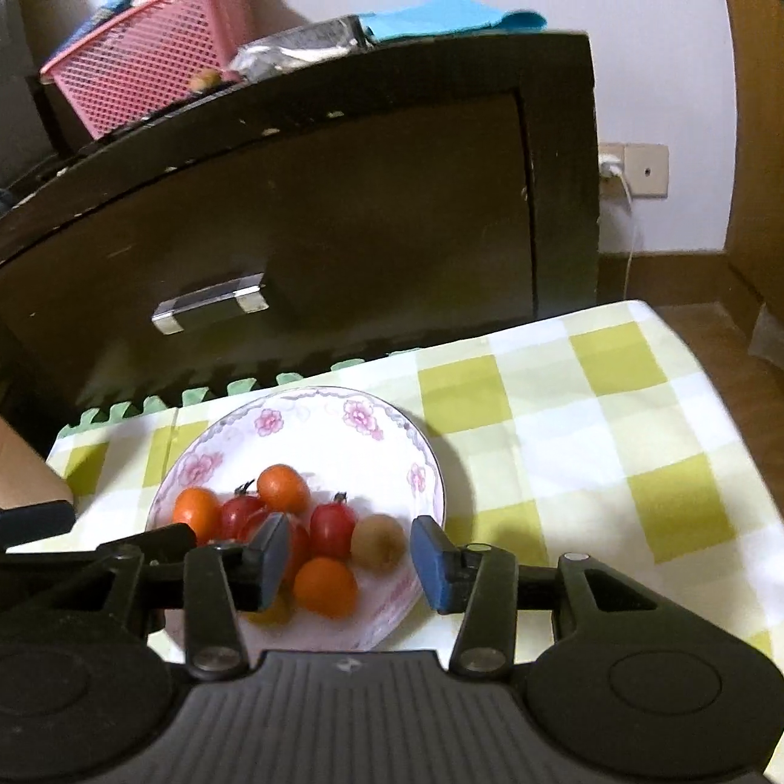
Suppose the picture is spun 180°: on which side of the brownish round fruit at column 379, row 545 does the metal handle land, left or right?
A. right B. left
A

With y measured downward from the top of the image, whose center has the lower y number, the brownish round fruit at column 379, row 545 or the metal handle?
A. the metal handle B. the brownish round fruit
A

If the metal handle must leave the photo by the nearest side, which way does it travel, right or left?
A. left B. right
A

